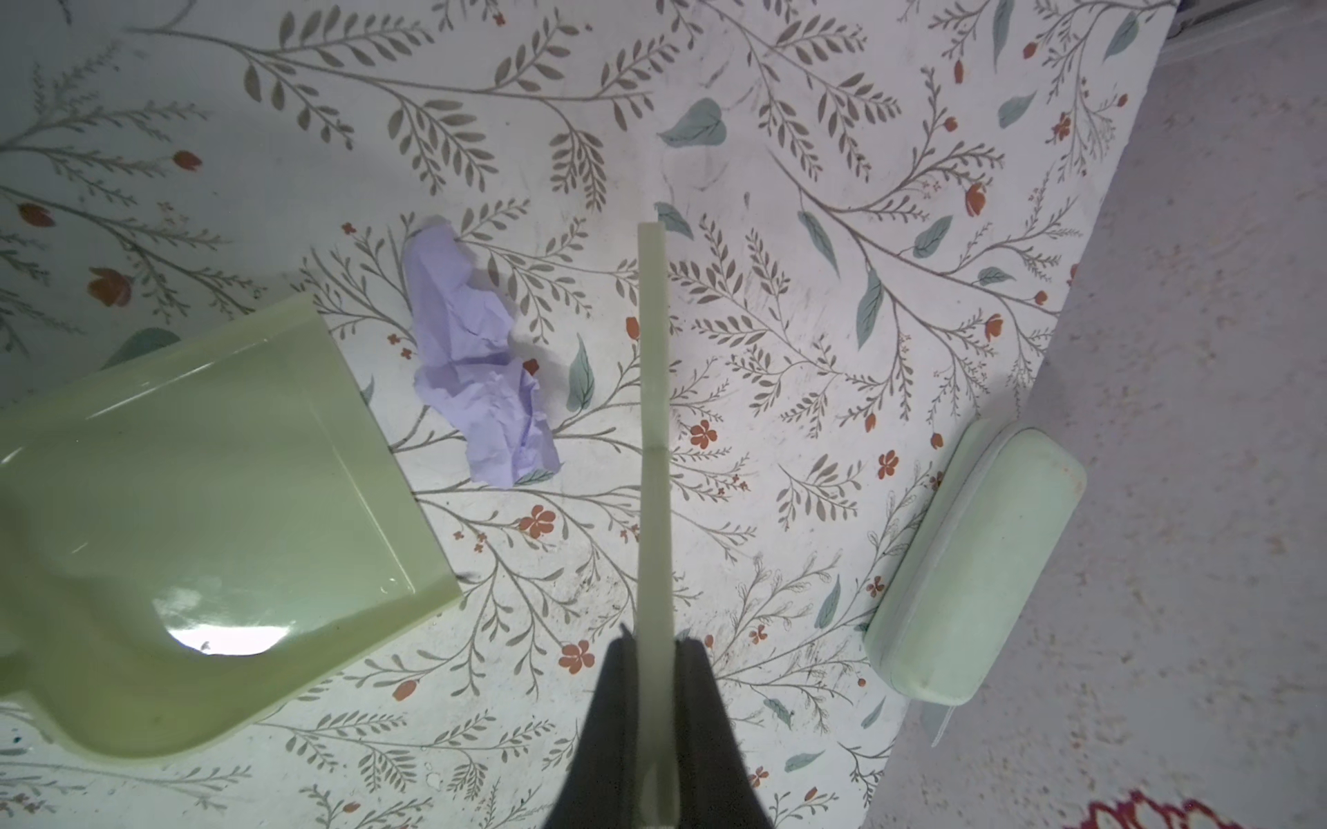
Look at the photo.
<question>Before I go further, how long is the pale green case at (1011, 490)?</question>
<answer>around 16.5 cm</answer>
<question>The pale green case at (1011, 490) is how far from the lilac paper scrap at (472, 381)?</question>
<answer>~29.5 cm</answer>
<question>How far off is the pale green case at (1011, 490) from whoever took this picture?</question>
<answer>Approximately 26.6 cm.</answer>
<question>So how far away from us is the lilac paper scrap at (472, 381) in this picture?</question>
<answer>19.2 cm.</answer>
